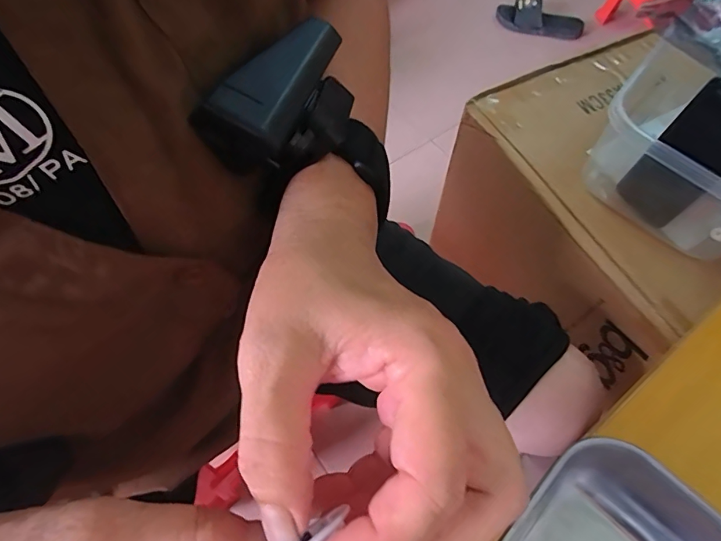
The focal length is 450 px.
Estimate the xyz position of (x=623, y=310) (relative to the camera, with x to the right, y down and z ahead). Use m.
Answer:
(0.225, 0.034, 0.382)

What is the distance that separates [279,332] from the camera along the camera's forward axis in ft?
0.45

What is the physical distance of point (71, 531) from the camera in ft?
0.41

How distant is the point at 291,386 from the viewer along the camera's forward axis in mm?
133

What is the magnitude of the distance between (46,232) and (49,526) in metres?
0.09

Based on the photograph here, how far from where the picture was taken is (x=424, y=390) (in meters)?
0.13

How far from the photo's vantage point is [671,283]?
1.207 feet

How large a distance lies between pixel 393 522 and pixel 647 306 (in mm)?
334

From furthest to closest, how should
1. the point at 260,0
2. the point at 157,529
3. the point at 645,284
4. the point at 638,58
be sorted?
the point at 638,58, the point at 645,284, the point at 260,0, the point at 157,529

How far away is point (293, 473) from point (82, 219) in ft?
0.36

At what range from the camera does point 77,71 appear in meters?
0.14

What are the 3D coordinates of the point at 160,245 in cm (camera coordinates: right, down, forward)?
(-7.4, -0.9, 16.9)

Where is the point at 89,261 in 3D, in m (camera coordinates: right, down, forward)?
(-0.091, -0.003, 0.154)

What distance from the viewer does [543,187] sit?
418 mm

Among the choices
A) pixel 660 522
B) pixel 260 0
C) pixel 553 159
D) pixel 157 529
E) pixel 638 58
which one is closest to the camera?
pixel 157 529

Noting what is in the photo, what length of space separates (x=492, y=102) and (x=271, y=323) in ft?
1.33

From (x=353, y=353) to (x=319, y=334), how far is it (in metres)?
0.01

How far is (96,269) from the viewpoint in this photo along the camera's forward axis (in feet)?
0.51

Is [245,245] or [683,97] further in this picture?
[683,97]

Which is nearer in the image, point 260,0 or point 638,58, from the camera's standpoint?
point 260,0

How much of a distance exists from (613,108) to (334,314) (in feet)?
1.04

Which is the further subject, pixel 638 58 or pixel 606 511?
pixel 638 58

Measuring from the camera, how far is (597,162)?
1.411 ft
